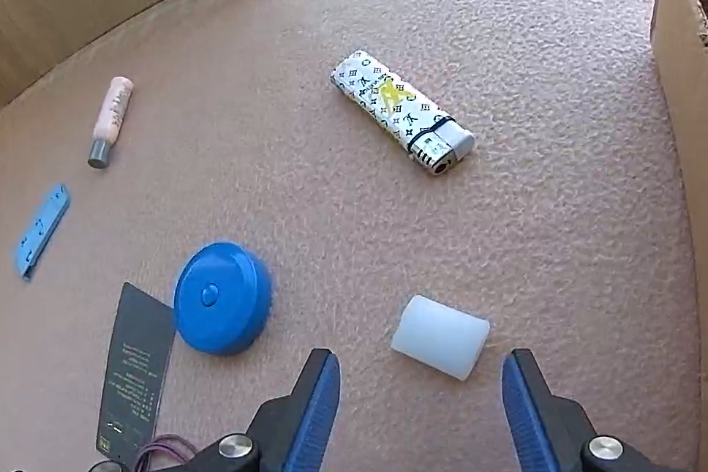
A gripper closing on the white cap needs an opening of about three centimetres.
